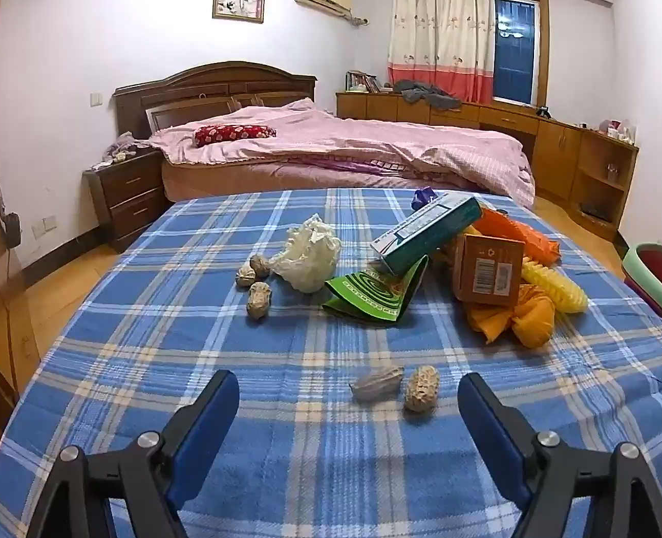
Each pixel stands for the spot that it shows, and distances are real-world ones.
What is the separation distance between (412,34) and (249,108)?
2.208m

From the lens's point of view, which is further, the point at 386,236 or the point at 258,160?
the point at 258,160

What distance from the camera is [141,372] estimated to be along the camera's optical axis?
16.6cm

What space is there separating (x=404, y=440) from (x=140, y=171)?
6.226ft

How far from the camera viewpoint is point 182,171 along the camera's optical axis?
4.946ft

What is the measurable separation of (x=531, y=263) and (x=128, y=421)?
0.306m

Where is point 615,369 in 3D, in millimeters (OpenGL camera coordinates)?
(197, -67, -143)

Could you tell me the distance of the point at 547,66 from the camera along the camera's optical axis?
2.222 meters

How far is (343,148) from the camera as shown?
1080mm

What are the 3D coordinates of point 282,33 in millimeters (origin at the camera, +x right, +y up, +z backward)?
(-502, 2272, -2386)

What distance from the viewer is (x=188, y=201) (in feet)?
1.520

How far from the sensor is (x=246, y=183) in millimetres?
1291

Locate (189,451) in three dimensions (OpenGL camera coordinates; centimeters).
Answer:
(-3.9, -4.7, -6.7)

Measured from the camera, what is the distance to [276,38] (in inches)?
92.96

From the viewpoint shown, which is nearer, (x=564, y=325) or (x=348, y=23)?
(x=564, y=325)

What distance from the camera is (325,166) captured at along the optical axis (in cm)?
109.9

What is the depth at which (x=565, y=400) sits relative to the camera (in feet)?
0.436

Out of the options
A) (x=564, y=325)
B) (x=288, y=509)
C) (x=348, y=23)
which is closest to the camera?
(x=288, y=509)

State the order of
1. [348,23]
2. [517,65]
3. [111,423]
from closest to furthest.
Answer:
[111,423] → [517,65] → [348,23]

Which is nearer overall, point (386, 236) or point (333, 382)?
point (333, 382)

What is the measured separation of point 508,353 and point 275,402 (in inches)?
5.74

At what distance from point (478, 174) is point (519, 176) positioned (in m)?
0.167

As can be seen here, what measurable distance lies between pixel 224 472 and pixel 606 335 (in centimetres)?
27.7
